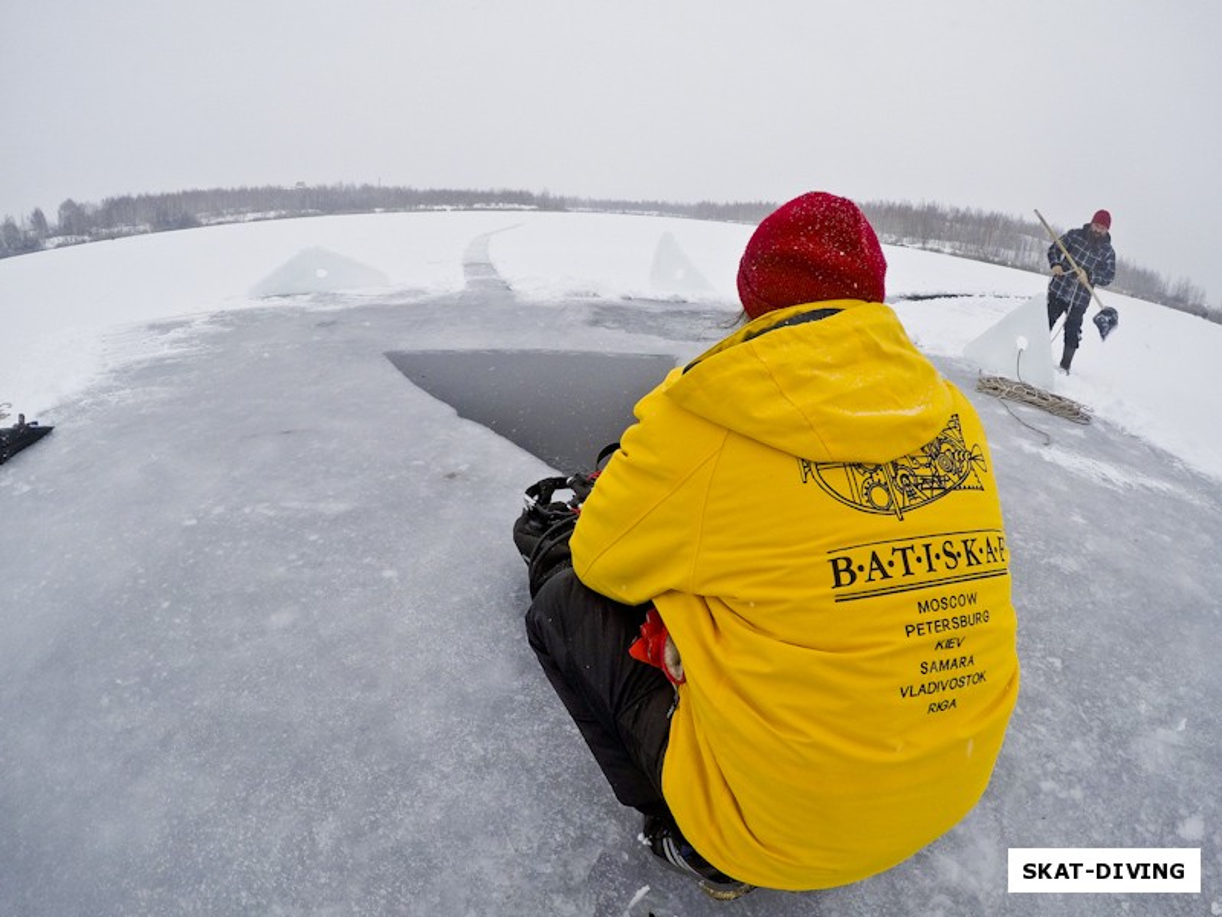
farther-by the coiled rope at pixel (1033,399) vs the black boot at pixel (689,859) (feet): 9
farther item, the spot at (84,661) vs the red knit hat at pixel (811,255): spot at (84,661)
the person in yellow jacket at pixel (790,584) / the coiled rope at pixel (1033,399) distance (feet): 12
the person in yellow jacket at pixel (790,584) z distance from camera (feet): 3
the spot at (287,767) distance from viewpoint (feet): 5
